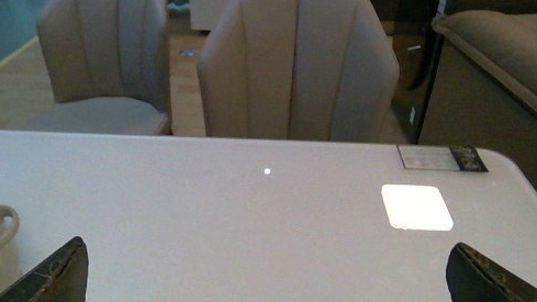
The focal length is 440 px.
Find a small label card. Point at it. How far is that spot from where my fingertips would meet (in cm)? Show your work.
Where the fingertips would meet: at (265, 256), depth ≈ 10.0 cm
Small label card: at (417, 157), depth ≈ 76.7 cm
Ahead = object depth - fingertip depth = 76.7 - 10.0 = 66.7 cm
Right of the fingertips ≈ 32.1 cm
Down from the fingertips ≈ -2.3 cm
Distance = sqrt(ahead^2 + right^2 + down^2) = sqrt(66.7^2 + 32.1^2 + (-2.3)^2) = 74.1 cm
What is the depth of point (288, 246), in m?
0.589
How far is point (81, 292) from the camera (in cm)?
9.7
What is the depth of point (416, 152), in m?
0.782
